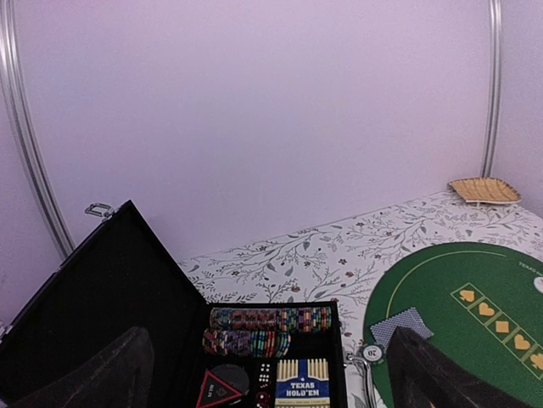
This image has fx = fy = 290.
**Need depth of point (221, 294) from the camera.
[1] 504 mm
[2] 917 mm**
[1]

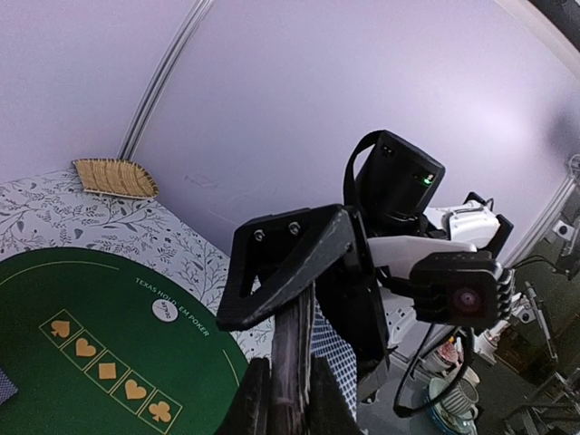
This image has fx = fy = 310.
**Need depth of point (218, 253) from the camera.
[1] 2157 mm
[2] 431 mm
[3] 1261 mm
[4] 737 mm**
[4]

